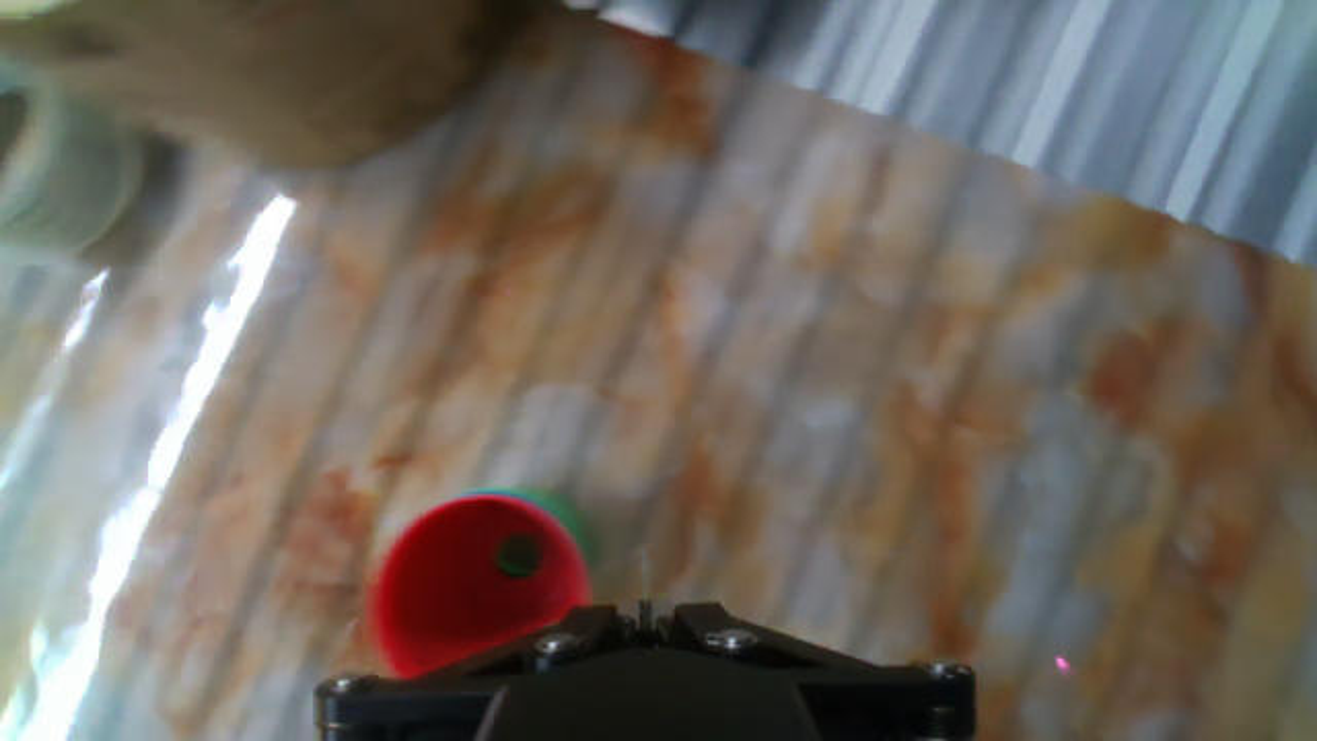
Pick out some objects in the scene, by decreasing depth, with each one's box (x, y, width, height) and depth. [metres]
1. red cup: [368, 494, 223, 183], 0.416 m
2. translucent plastic container: [0, 78, 144, 185], 0.405 m

